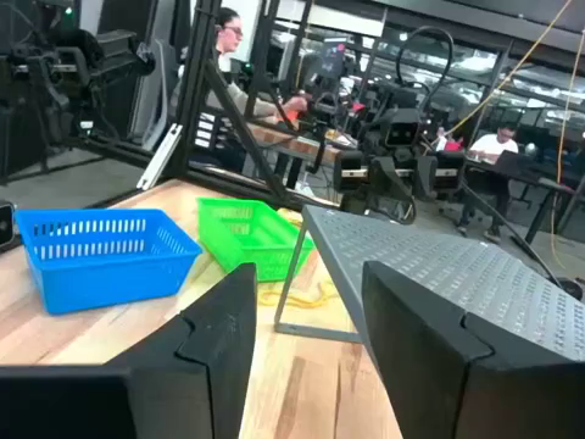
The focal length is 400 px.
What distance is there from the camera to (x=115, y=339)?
342 millimetres

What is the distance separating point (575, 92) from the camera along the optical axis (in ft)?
12.593

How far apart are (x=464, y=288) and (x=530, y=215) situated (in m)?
4.738

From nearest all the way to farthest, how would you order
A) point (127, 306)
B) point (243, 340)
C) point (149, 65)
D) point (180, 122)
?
point (243, 340) < point (127, 306) < point (180, 122) < point (149, 65)

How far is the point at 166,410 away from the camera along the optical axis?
0.140ft

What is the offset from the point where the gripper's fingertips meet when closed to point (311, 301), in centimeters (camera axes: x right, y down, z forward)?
(1.5, 8.2, 37.8)

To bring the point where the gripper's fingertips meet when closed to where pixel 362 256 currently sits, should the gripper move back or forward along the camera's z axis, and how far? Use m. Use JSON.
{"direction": "forward", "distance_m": 0.191}

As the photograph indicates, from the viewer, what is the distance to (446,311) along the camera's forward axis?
78mm

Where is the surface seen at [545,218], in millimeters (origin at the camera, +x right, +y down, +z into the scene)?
(2691, -6, 4300)

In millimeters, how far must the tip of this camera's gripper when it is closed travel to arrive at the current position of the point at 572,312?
279

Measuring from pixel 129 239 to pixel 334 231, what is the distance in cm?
25.8

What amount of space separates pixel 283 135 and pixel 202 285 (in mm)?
1432

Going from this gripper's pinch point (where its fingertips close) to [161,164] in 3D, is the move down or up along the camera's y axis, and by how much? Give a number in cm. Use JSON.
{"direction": "up", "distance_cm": 12.1}

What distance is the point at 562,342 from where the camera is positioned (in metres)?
0.246

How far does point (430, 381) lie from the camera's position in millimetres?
73

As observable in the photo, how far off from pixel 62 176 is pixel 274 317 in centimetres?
303.0

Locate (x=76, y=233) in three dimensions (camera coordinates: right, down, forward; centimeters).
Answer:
(-23.2, 1.5, 41.8)

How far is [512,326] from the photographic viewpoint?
252 mm

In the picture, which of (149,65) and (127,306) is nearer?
(127,306)

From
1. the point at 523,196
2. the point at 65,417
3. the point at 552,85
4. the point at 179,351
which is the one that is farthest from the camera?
the point at 523,196

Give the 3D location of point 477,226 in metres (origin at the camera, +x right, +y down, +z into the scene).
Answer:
(2.040, 0.074, 4.463)

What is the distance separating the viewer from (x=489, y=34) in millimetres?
3899

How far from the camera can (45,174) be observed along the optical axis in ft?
9.295

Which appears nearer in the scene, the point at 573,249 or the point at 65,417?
the point at 65,417

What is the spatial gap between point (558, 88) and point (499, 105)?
0.525 metres

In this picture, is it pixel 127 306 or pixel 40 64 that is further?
pixel 40 64

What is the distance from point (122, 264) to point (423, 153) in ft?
1.394
